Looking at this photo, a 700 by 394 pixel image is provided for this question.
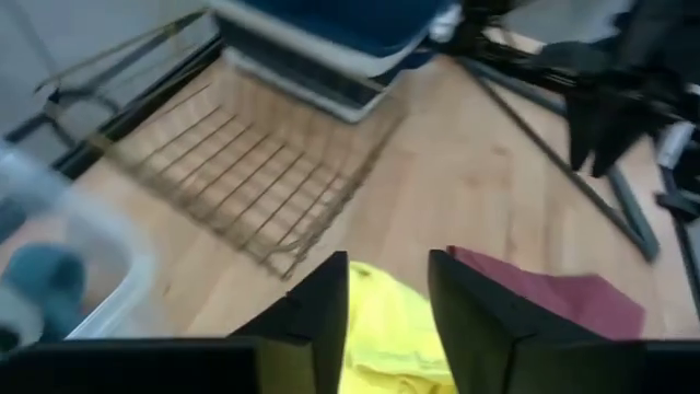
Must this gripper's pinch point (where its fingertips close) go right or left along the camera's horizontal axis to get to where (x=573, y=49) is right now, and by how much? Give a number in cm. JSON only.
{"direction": "right", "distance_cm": 17.0}

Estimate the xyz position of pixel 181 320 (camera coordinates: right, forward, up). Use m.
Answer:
(-0.157, 0.322, -0.109)

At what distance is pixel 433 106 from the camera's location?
0.57 meters

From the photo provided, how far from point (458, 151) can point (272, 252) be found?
11.97 inches

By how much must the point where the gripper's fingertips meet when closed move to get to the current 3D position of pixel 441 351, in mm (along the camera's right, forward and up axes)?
(57, 160, -96)

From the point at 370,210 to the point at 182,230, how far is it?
21.1 cm

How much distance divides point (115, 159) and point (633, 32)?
1.780 feet

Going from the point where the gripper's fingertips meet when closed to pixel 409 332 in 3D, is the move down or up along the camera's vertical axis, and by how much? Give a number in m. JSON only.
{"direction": "down", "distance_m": 0.086}

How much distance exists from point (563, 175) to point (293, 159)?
1.284 feet

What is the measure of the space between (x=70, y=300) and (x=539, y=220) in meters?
0.50

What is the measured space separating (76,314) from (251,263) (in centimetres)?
14.6

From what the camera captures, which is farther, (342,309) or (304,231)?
(304,231)

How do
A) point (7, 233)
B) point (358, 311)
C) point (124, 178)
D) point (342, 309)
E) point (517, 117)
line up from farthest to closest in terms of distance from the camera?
point (517, 117) > point (124, 178) > point (7, 233) > point (358, 311) > point (342, 309)

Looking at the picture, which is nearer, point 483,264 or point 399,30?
point 483,264

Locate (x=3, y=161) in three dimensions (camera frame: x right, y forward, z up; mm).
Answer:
(-225, 226, 25)

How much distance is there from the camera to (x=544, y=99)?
620 millimetres

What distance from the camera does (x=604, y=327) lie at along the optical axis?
34.4 centimetres

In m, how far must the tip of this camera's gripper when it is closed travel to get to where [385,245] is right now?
0.29

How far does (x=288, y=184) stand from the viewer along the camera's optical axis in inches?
17.05

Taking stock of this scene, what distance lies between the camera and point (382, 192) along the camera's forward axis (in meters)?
0.45

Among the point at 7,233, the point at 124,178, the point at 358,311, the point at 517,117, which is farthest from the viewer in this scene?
the point at 517,117

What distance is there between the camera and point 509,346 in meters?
0.06

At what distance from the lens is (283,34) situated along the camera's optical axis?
0.42 meters

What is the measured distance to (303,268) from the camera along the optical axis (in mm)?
371

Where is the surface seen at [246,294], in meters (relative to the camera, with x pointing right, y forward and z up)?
(-0.104, 0.345, -0.092)

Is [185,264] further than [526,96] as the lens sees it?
No

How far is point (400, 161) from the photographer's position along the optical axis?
48.5 cm
